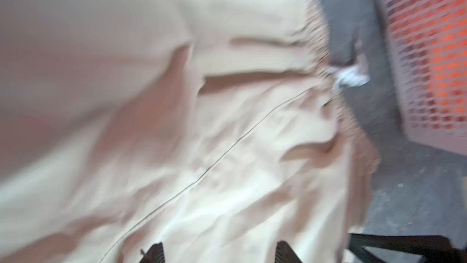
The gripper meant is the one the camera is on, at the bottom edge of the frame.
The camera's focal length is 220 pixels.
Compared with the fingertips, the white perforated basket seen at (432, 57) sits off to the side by 0.276 m right.
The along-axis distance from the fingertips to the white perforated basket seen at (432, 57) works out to 0.220 m.
